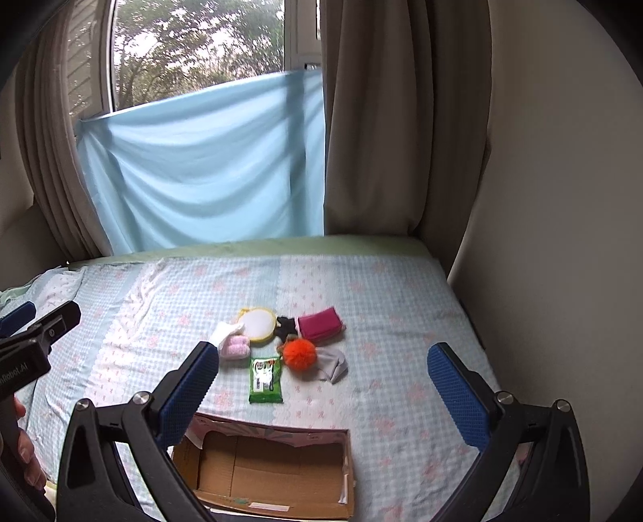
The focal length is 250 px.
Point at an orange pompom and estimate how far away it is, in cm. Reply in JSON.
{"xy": [300, 354], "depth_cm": 50.2}
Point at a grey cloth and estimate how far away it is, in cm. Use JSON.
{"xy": [331, 365], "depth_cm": 52.9}
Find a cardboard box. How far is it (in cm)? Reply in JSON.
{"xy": [286, 474], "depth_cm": 34.6}
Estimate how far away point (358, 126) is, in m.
0.653
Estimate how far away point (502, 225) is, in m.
0.621
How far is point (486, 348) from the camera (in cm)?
69.9
